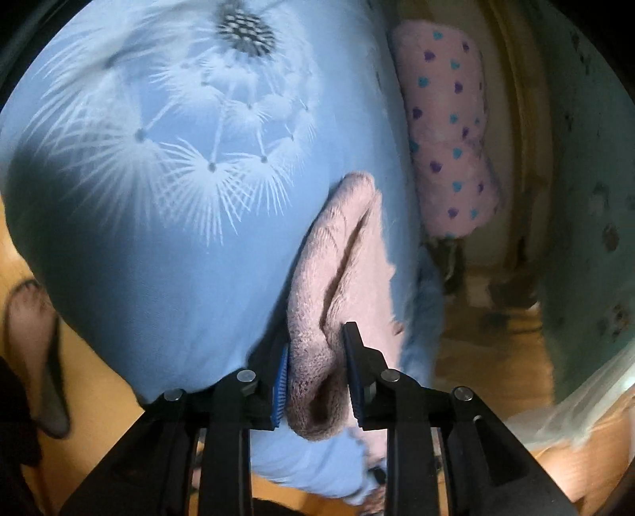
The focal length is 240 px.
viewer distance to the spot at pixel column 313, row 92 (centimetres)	15.5
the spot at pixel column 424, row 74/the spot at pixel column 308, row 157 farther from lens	spot at pixel column 424, row 74
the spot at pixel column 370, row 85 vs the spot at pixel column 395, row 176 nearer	spot at pixel column 370, row 85
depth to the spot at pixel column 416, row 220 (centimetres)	83.2
